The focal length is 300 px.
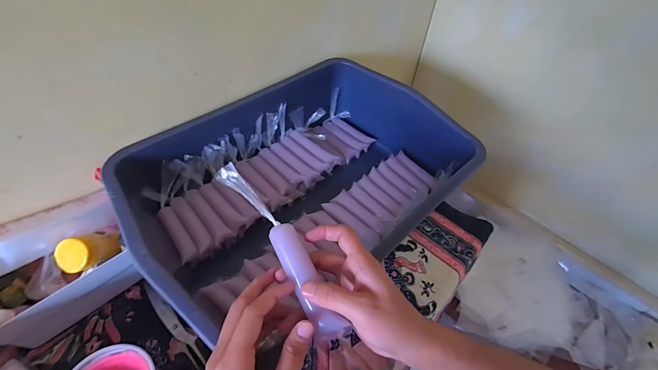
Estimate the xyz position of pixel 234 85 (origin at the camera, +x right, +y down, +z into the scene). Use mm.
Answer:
(-159, -167, 512)

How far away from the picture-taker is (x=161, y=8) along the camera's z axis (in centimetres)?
39.4

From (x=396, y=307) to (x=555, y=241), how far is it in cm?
90.3

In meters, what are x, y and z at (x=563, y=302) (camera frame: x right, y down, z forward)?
(0.616, 0.310, 0.780)

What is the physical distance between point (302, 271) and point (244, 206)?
0.271 meters

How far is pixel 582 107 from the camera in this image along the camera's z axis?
0.666 metres

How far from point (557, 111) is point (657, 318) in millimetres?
600

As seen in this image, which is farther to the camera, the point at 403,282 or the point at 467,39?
the point at 467,39

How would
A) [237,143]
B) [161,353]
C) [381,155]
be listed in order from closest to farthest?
1. [161,353]
2. [237,143]
3. [381,155]

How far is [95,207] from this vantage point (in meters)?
0.435

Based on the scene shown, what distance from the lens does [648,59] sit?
0.461 meters

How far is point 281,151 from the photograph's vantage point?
1.922 ft

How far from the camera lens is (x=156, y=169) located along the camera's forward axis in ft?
1.526

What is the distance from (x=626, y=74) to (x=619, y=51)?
4.4 centimetres

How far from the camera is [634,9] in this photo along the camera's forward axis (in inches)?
18.85

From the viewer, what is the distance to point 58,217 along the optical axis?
1.356 feet

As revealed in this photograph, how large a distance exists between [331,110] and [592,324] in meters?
0.849

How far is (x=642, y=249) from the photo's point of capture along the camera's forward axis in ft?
2.406

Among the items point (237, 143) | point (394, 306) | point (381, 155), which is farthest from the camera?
point (381, 155)

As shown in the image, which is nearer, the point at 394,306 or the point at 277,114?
the point at 394,306

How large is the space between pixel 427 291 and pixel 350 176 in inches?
9.50

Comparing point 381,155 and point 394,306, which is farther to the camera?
point 381,155

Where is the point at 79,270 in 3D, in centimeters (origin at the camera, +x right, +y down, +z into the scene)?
(-31.2, 10.7, 38.9)
